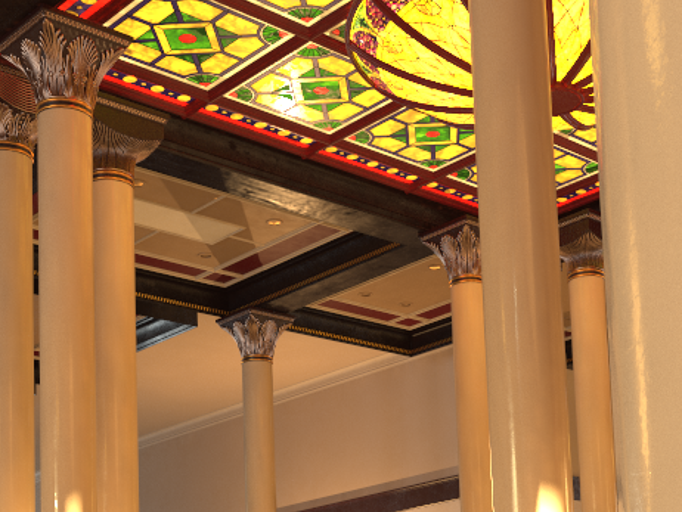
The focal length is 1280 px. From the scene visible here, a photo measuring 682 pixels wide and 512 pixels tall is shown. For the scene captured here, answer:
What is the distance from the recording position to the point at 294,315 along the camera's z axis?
1610 cm

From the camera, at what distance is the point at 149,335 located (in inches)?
647

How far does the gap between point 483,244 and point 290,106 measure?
5.58 metres

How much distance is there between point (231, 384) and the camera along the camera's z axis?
20.1 meters

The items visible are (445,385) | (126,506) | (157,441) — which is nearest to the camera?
(126,506)

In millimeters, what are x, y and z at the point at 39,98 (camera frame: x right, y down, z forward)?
(-2002, -989, 9266)

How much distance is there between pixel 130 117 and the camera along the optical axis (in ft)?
34.1

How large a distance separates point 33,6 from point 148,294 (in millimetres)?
6034

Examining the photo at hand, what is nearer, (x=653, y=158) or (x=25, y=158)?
(x=653, y=158)

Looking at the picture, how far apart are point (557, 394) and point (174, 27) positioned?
5416 millimetres

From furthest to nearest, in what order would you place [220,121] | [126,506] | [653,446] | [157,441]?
[157,441] > [220,121] > [126,506] > [653,446]

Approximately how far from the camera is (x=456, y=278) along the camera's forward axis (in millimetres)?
12769

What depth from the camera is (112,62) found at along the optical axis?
9.46 metres

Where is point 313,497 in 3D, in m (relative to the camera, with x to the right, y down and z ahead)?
(-0.41, 3.62, 19.41)

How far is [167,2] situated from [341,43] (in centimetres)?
132

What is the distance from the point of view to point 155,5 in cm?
969

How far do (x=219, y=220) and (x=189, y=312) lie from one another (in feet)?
8.40

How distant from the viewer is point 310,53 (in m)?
10.3

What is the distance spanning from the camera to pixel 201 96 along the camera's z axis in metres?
10.9

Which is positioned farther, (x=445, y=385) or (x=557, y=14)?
(x=445, y=385)

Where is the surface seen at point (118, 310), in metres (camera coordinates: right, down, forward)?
(-1.64, 0.43, 9.93)

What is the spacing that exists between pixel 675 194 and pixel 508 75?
17.1 feet
